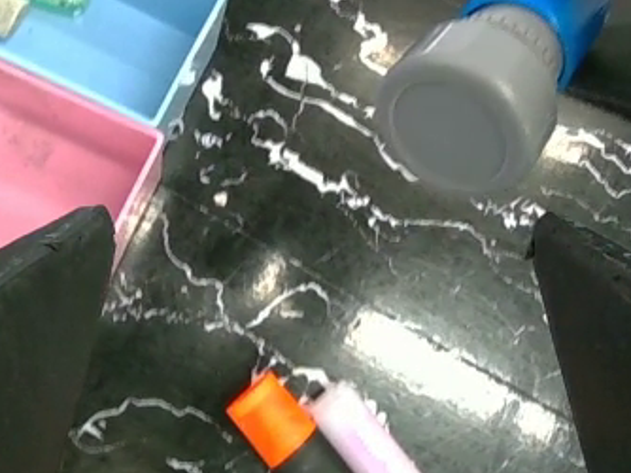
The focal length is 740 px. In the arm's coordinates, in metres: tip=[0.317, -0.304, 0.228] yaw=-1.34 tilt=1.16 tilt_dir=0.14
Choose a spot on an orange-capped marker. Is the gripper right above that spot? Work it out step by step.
Orange-capped marker: pixel (269, 417)
Where the gripper would land: (237, 300)
Error right in the picture ≈ 0.016 m
Error up in the picture ≈ -0.052 m
Picture right, in the arm's axes = (cos(yaw), sin(yaw)) = (cos(-1.34), sin(-1.34)) = (0.229, -0.973)
Picture up, in the arm's axes = (-sin(yaw), cos(yaw)) = (0.973, 0.229)
Move = error right × picture right + error up × picture up = 0.016 × (0.229, -0.973) + (-0.052) × (0.973, 0.229) = (-0.047, -0.027) m
Target = tip + move = (0.317, -0.304) + (-0.047, -0.027) = (0.270, -0.331) m
Distance to move = √((-0.047)² + (-0.027)²) = 0.054 m
Lined up (within 0.02 m)? 0.054 ≥ 0.02, so no
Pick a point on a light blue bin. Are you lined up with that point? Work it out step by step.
Light blue bin: pixel (135, 53)
Where the gripper would land: (237, 300)
Error right in the picture ≈ -0.057 m
Error up in the picture ≈ 0.117 m
Picture right, in the arm's axes = (cos(yaw), sin(yaw)) = (cos(-1.34), sin(-1.34)) = (0.229, -0.973)
Picture up, in the arm's axes = (-sin(yaw), cos(yaw)) = (0.973, 0.229)
Move = error right × picture right + error up × picture up = -0.057 × (0.229, -0.973) + 0.117 × (0.973, 0.229) = (0.101, 0.082) m
Target = tip + move = (0.317, -0.304) + (0.101, 0.082) = (0.418, -0.222) m
Distance to move = √(0.101² + 0.082²) = 0.130 m
Lined up (within 0.02 m)? 0.130 ≥ 0.02, so no
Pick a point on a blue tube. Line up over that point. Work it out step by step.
Blue tube: pixel (577, 4)
Where the gripper would land: (237, 300)
Error right in the picture ≈ 0.051 m
Error up in the picture ≈ 0.048 m
Picture right, in the arm's axes = (cos(yaw), sin(yaw)) = (cos(-1.34), sin(-1.34)) = (0.229, -0.973)
Picture up, in the arm's axes = (-sin(yaw), cos(yaw)) = (0.973, 0.229)
Move = error right × picture right + error up × picture up = 0.051 × (0.229, -0.973) + 0.048 × (0.973, 0.229) = (0.058, -0.039) m
Target = tip + move = (0.317, -0.304) + (0.058, -0.039) = (0.375, -0.343) m
Distance to move = √(0.058² + (-0.039)²) = 0.070 m
Lined up to begin with (within 0.02 m)? 0.070 ≥ 0.02, so no
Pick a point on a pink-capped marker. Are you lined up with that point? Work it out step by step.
Pink-capped marker: pixel (382, 468)
Where the gripper would land: (237, 300)
Error right in the picture ≈ 0.068 m
Error up in the picture ≈ -0.074 m
Picture right, in the arm's axes = (cos(yaw), sin(yaw)) = (cos(-1.34), sin(-1.34)) = (0.229, -0.973)
Picture up, in the arm's axes = (-sin(yaw), cos(yaw)) = (0.973, 0.229)
Move = error right × picture right + error up × picture up = 0.068 × (0.229, -0.973) + (-0.074) × (0.973, 0.229) = (-0.056, -0.083) m
Target = tip + move = (0.317, -0.304) + (-0.056, -0.083) = (0.261, -0.387) m
Distance to move = √((-0.056)² + (-0.083)²) = 0.100 m
Lined up (within 0.02 m)? 0.100 ≥ 0.02, so no
